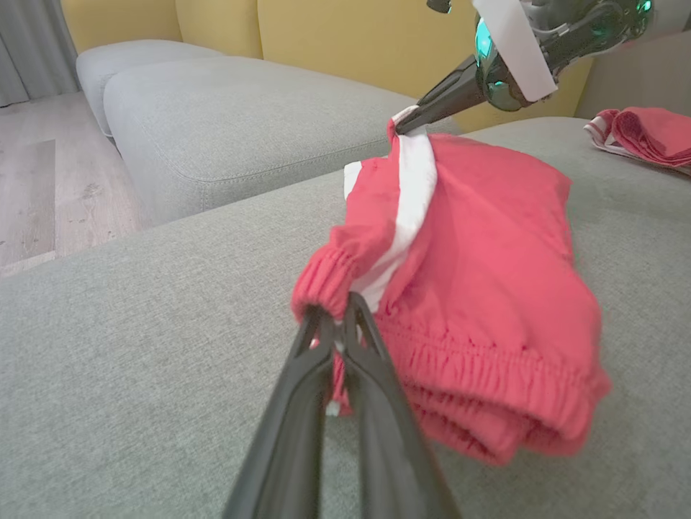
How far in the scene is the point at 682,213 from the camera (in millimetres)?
288

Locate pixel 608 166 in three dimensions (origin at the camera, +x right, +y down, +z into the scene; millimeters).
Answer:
(269, -96, 364)

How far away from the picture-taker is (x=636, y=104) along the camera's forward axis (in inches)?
29.30

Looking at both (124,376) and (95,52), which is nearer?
(124,376)

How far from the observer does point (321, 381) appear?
7.4 centimetres

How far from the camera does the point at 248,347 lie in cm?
17.3

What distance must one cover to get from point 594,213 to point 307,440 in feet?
0.995

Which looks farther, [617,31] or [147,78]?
[147,78]

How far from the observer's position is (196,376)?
161mm

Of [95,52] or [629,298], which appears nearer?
[629,298]

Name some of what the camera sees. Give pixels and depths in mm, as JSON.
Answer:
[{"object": "garment", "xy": [487, 288], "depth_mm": 150}]

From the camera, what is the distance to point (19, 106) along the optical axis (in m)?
2.336

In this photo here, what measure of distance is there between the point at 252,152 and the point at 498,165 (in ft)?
1.177

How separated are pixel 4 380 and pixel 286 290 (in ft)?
0.487

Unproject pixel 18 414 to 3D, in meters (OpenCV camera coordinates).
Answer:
(-0.148, 0.070, 0.146)

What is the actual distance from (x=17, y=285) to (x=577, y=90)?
996mm

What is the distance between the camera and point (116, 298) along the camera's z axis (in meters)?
0.210

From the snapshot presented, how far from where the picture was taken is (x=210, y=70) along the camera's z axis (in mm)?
938
